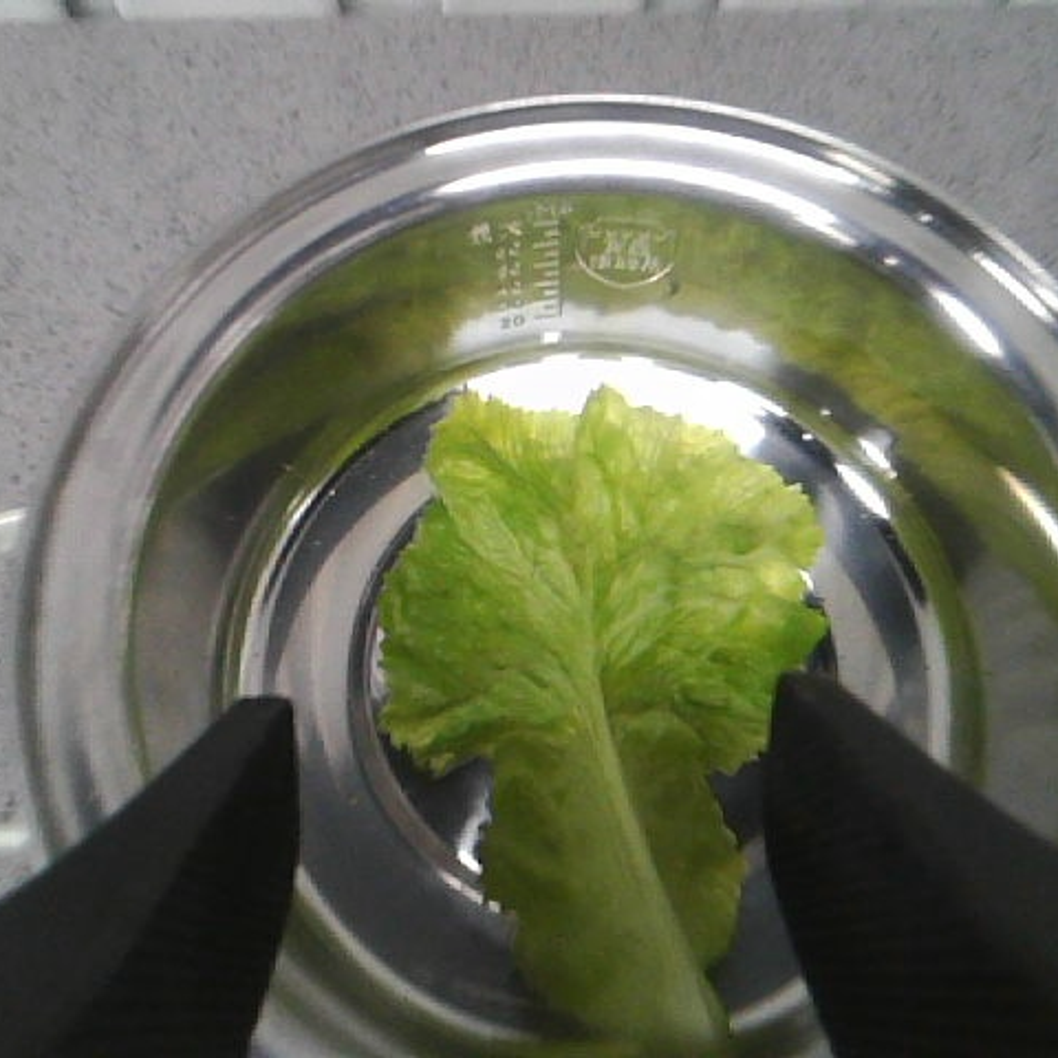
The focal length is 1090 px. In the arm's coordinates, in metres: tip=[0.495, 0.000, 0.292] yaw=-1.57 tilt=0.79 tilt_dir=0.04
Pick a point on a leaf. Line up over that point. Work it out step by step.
Leaf: pixel (591, 611)
Where the gripper would land: (533, 859)
Error right in the picture ≈ 0.015 m
Error up in the picture ≈ 0.058 m
Picture right, in the arm's axes = (cos(yaw), sin(yaw)) = (cos(-1.57), sin(-1.57)) = (0.001, -1.000)
Picture up, in the arm's axes = (-sin(yaw), cos(yaw)) = (1.000, 0.001)
Move = error right × picture right + error up × picture up = 0.015 × (0.001, -1.000) + 0.058 × (1.000, 0.001) = (0.058, -0.015) m
Goal = tip + move = (0.495, 0.000) + (0.058, -0.015) = (0.553, -0.015) m
Length of the move = √(0.058² + (-0.015)²) = 0.060 m
Lined up before moving (within 0.02 m)? 0.060 ≥ 0.02, so no
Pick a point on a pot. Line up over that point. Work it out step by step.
Pot: pixel (730, 265)
Where the gripper would land: (533, 859)
Error right in the picture ≈ 0.052 m
Error up in the picture ≈ 0.145 m
Picture right, in the arm's axes = (cos(yaw), sin(yaw)) = (cos(-1.57), sin(-1.57)) = (0.001, -1.000)
Picture up, in the arm's axes = (-sin(yaw), cos(yaw)) = (1.000, 0.001)
Move = error right × picture right + error up × picture up = 0.052 × (0.001, -1.000) + 0.145 × (1.000, 0.001) = (0.145, -0.052) m
Goal = tip + move = (0.495, 0.000) + (0.145, -0.052) = (0.640, -0.052) m
Length of the move = √(0.145² + (-0.052)²) = 0.154 m
Lined up before moving (within 0.02 m)? 0.154 ≥ 0.02, so no
